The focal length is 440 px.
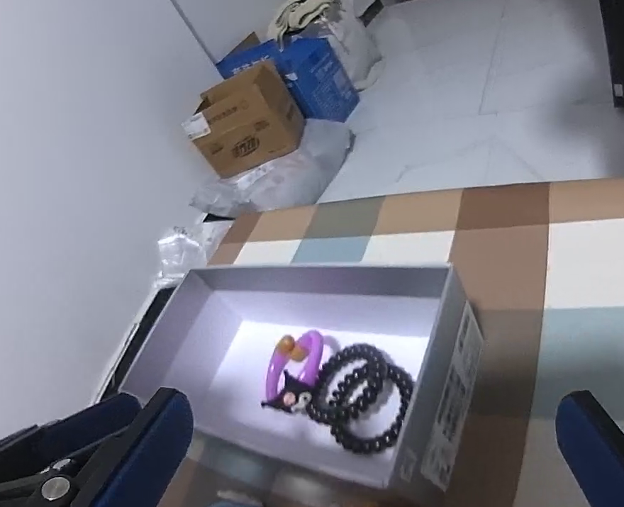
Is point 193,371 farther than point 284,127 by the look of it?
No

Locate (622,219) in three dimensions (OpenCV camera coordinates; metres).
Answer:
(0.179, -0.021, 0.207)

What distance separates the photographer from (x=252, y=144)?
114.3cm

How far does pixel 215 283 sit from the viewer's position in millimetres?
286

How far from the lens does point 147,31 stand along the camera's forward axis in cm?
108.2

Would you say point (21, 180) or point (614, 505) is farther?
point (21, 180)

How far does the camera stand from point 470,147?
100.5 centimetres

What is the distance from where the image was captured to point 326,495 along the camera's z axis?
0.644 feet

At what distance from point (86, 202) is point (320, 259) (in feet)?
2.88

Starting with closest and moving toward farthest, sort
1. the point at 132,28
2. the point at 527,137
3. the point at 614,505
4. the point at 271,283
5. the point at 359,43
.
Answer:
the point at 614,505
the point at 271,283
the point at 527,137
the point at 132,28
the point at 359,43

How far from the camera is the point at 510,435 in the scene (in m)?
0.17

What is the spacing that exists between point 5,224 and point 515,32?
168.0 cm

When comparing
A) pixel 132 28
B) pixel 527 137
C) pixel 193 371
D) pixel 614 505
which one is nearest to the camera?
pixel 614 505

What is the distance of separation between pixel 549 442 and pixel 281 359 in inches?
6.34

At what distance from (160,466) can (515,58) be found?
1.46 metres

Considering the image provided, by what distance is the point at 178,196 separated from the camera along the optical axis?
1.20 m

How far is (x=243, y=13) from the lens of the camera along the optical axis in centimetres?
139.0

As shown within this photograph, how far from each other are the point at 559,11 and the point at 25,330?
1.99m

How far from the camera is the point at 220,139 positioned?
1141 mm

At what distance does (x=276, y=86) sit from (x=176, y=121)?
0.31 meters

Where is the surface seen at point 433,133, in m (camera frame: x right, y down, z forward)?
(0.322, -0.326, 1.119)

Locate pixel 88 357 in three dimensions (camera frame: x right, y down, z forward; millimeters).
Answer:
(-562, 247, 966)

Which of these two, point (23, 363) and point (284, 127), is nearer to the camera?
point (23, 363)
